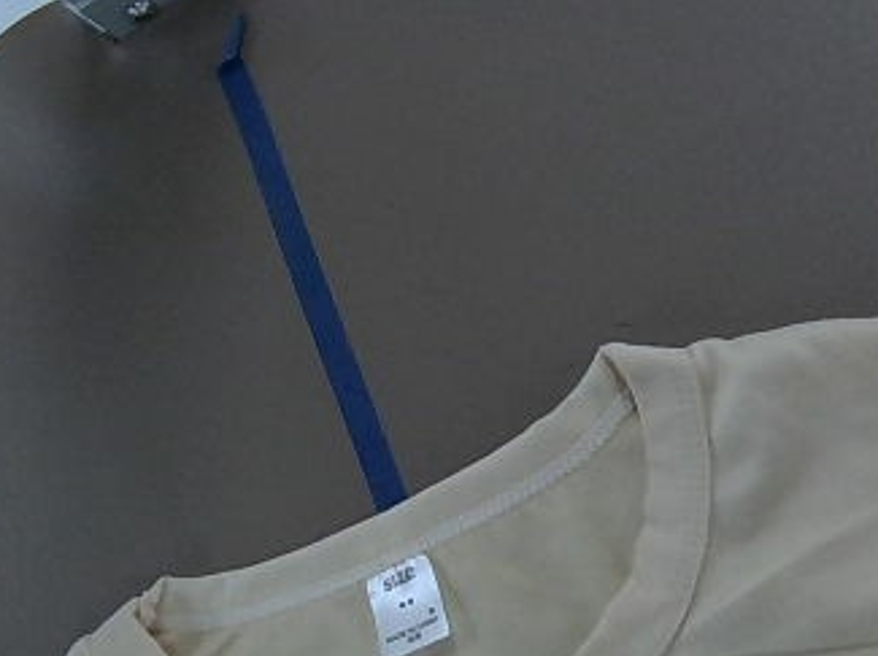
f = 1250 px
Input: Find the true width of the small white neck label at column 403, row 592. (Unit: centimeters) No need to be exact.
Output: That'd be about 2 cm.
